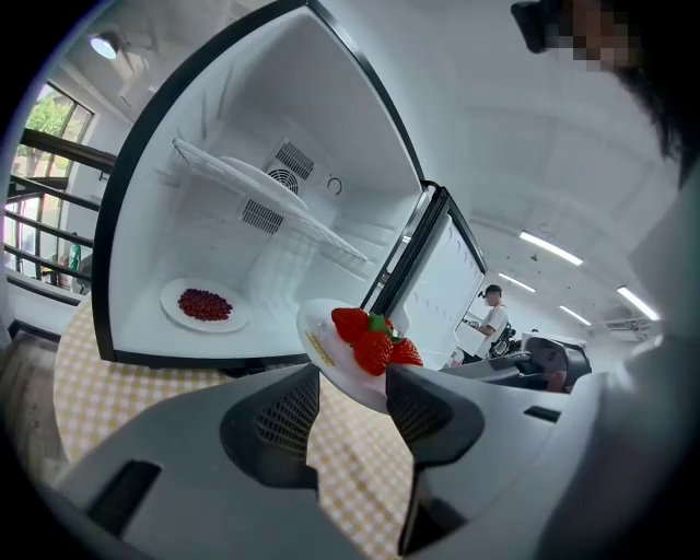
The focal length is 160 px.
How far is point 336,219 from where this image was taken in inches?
17.37

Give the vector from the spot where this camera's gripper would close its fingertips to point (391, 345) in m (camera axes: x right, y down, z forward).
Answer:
(0.022, -0.004, 0.011)

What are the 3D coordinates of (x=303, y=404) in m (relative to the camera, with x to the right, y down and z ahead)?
(-0.027, 0.068, 0.077)

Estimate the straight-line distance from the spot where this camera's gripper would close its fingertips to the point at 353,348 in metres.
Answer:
0.013

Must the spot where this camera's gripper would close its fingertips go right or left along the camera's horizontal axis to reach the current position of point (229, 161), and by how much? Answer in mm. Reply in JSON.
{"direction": "left", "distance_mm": 146}

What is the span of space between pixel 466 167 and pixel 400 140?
333.4cm

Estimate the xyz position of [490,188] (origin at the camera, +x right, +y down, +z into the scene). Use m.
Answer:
(2.664, -1.793, 2.377)

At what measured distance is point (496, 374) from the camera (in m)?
0.100

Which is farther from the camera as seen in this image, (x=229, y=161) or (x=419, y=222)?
(x=419, y=222)

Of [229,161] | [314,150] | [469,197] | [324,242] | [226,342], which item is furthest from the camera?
[469,197]

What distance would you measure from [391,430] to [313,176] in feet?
1.901

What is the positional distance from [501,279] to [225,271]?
6096 millimetres

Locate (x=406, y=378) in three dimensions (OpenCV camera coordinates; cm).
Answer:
(2.9, 5.2, 7.8)

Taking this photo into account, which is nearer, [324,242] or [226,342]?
[226,342]

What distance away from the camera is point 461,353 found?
4.081ft

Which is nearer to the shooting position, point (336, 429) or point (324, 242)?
point (336, 429)

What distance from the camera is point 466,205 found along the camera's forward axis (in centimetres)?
286.4

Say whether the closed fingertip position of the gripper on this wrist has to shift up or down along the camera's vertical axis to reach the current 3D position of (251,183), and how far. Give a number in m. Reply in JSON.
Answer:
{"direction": "up", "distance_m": 0.162}

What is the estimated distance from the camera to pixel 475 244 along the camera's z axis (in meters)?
0.416

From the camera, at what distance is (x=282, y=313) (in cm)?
37.0

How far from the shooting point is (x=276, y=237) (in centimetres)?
36.7

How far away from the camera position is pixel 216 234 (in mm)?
269

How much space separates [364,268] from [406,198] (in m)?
0.185

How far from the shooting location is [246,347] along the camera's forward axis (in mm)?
220

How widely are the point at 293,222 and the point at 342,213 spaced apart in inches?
5.37

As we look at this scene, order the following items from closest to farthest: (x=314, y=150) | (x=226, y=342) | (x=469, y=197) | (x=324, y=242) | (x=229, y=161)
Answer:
(x=229, y=161)
(x=226, y=342)
(x=314, y=150)
(x=324, y=242)
(x=469, y=197)

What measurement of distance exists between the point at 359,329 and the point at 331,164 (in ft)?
1.328
